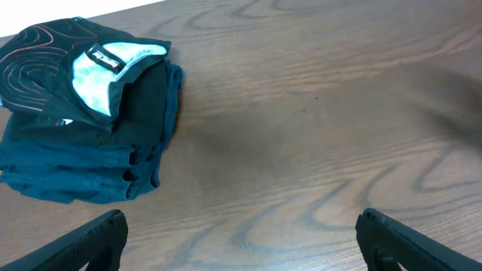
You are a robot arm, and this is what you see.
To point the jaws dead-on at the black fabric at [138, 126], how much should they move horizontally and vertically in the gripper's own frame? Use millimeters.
Move 160 mm left and 80 mm down.
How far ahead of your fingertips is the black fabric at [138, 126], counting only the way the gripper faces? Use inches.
Around 10.6 in forward.
